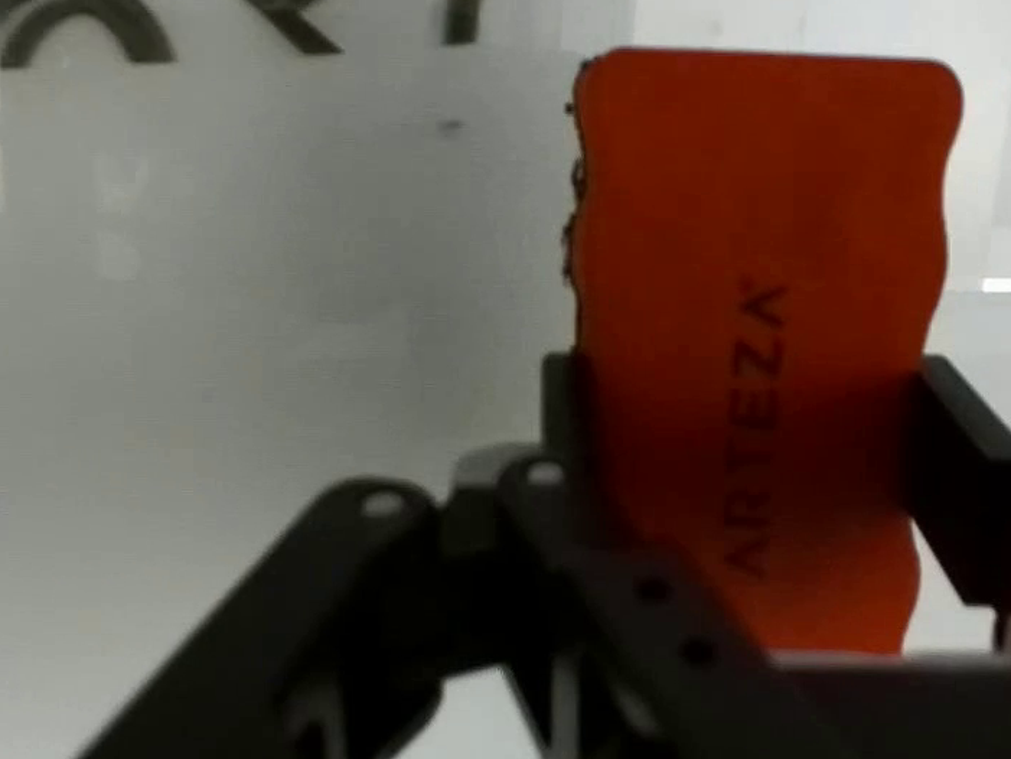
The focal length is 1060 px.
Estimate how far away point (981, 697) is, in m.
0.092
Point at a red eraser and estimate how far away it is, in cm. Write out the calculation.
Position in the image: (763, 199)
Edges: (575, 343), (921, 359)
Span in pixels = sqrt((921 - 575)^2 + (359 - 343)^2) = 346 px
Actual span: about 5.0 cm
Distance = focal length * actual span / span in pixels = 1060 * 5.0 / 346 = 15.3 cm
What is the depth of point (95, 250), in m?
0.211
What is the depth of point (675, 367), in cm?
15.4
